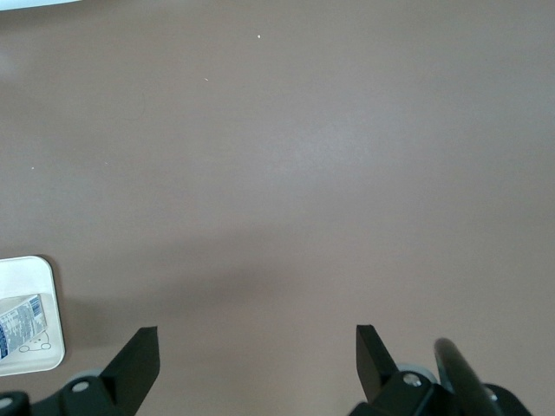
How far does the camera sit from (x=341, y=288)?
0.633m

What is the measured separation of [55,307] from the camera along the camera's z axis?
2.050 feet

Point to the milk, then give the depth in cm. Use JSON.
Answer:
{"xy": [19, 321], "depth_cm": 57.2}

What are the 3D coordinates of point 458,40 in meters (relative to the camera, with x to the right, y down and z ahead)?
(0.322, -0.305, 0.599)

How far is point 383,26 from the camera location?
0.597m

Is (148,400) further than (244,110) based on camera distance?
Yes

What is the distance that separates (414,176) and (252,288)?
0.365m

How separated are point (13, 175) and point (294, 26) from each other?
1.911 feet

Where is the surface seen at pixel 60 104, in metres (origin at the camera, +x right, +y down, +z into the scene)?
(-0.400, -0.191, 0.606)

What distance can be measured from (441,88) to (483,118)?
9.5 cm

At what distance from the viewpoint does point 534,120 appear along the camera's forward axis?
0.611 meters

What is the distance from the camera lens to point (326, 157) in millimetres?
615

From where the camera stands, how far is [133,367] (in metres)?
0.122

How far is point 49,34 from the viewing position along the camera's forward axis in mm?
596

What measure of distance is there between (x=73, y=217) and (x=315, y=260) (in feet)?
1.504

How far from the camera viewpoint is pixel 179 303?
63.4 centimetres
